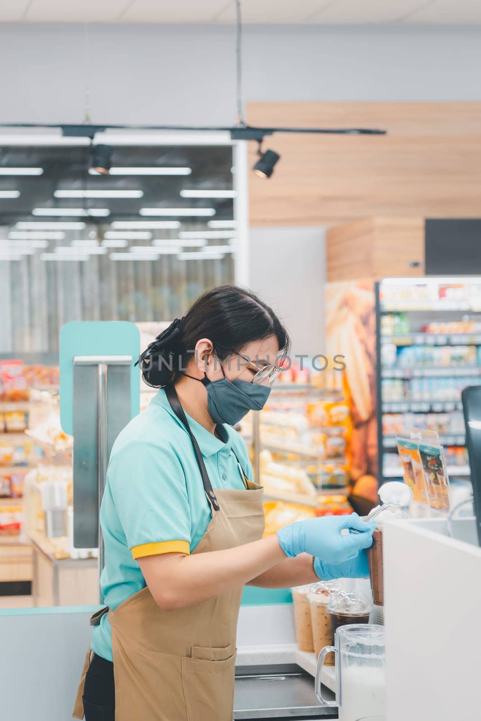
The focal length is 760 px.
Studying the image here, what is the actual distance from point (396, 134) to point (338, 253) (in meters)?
1.20

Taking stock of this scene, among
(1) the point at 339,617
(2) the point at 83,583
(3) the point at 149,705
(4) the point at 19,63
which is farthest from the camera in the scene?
(4) the point at 19,63

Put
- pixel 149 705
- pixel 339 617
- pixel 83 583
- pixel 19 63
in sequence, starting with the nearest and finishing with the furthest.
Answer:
pixel 149 705
pixel 339 617
pixel 83 583
pixel 19 63

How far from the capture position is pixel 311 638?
230cm

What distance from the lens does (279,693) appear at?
2115mm

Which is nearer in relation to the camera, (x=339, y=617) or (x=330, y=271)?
(x=339, y=617)

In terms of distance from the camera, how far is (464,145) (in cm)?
668

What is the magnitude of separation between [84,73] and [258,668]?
5.32 m

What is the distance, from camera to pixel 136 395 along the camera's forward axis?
89.7 inches

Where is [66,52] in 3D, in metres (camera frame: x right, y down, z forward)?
(-1.43, -2.52, 6.25)

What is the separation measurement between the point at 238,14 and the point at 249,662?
5065mm

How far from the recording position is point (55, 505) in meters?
2.97

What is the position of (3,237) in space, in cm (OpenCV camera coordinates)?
(-190, -98, 610)

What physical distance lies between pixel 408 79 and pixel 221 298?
222 inches

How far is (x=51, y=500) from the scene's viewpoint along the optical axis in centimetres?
295

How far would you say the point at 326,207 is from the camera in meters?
6.59

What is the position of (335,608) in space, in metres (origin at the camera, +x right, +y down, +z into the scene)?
(0.26, 0.68, 2.10)

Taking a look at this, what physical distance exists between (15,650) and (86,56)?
536 cm

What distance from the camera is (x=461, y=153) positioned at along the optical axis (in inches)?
263

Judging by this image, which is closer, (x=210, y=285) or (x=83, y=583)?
(x=83, y=583)

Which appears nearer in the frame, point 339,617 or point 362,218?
point 339,617

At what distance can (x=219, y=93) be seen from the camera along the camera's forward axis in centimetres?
642

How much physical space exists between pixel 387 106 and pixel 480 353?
2.28 m
